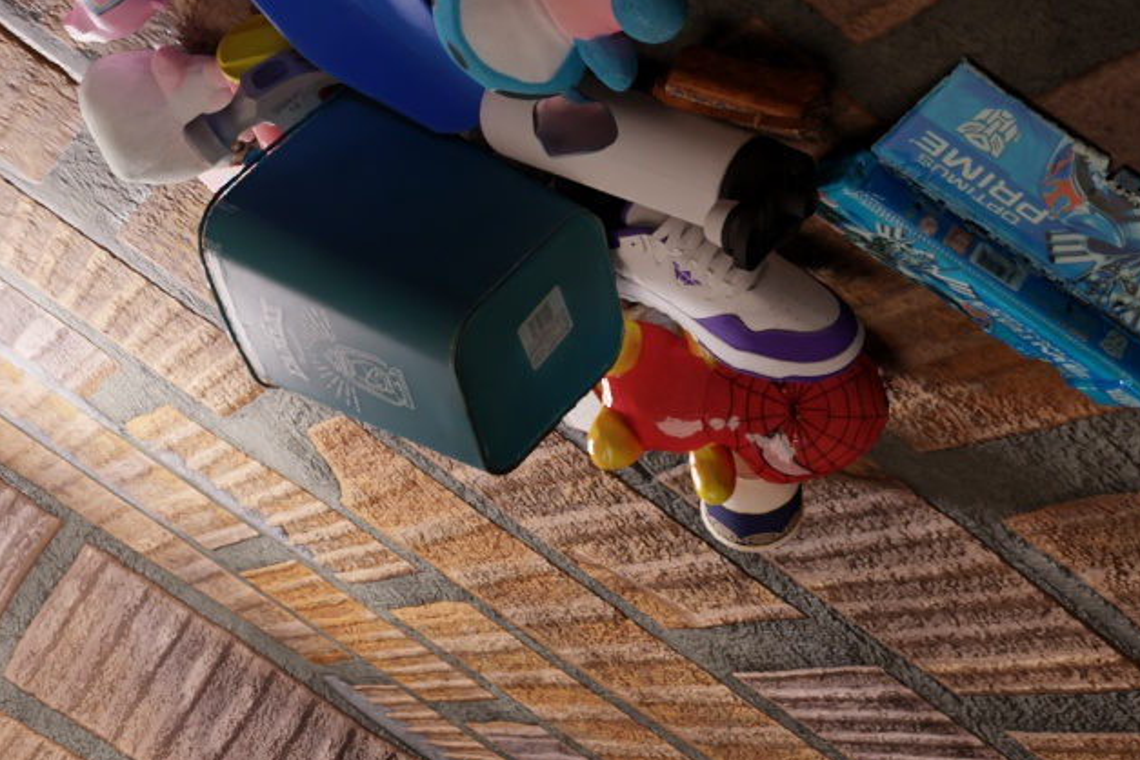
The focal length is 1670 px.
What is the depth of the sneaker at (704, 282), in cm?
112.1
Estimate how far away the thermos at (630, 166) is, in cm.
103.0
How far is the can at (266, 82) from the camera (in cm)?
125.7
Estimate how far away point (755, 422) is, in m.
1.165
